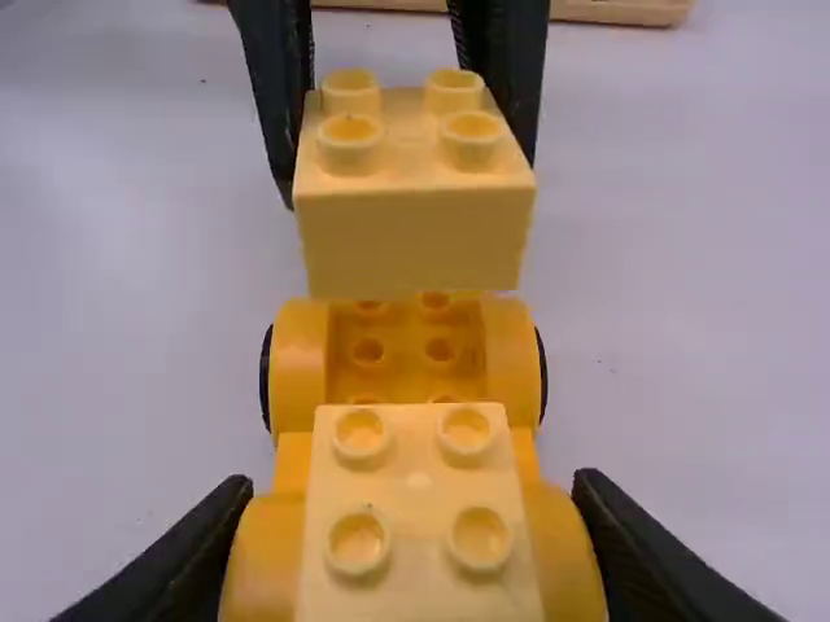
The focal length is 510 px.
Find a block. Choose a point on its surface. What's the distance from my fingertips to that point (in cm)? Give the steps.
Where the fingertips would meet: at (420, 503), depth ≈ 9.5 cm
Block: at (416, 534), depth ≈ 7.2 cm
Forward = object depth - fingertip depth = 7.2 - 9.5 = -2.3 cm
Right of the fingertips ≈ -0.1 cm
Down from the fingertips ≈ -0.4 cm
Total distance = √(forward² + right² + down²) = √((-2.3)² + (-0.1)² + (-0.4)²) = 2.3 cm
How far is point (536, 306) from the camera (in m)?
0.16
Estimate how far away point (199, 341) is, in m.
0.14
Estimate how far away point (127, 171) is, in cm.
20.5
